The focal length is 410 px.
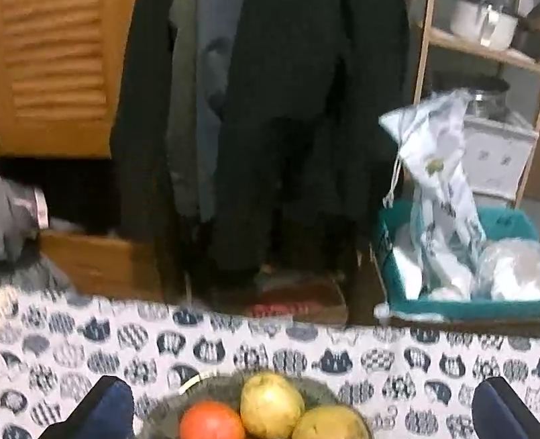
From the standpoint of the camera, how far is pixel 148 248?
878 mm

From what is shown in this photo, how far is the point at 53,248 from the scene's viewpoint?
922 mm

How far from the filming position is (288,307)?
0.896 meters

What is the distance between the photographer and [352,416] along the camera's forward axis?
0.331m

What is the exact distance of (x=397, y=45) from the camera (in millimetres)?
709

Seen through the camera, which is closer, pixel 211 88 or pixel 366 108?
pixel 211 88

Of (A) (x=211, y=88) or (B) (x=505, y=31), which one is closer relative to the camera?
(A) (x=211, y=88)

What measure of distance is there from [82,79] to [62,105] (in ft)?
0.249

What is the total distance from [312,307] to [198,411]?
1.759 ft

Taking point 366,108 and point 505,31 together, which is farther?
point 505,31

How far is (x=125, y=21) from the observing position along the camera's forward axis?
0.616 m

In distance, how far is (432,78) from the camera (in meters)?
0.931

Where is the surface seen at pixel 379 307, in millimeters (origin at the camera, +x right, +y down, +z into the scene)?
(177, 142, 640)

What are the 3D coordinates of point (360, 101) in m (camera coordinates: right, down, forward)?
(0.141, -0.191, 0.628)

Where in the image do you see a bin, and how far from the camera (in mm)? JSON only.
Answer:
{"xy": [464, 307], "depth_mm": 593}

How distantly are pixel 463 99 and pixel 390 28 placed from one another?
18.8 centimetres

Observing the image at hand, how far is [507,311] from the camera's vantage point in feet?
1.959

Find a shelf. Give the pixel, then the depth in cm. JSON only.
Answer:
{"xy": [482, 50], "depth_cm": 71.6}

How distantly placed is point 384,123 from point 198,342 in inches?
15.50

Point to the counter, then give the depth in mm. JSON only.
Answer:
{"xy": [538, 391], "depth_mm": 431}
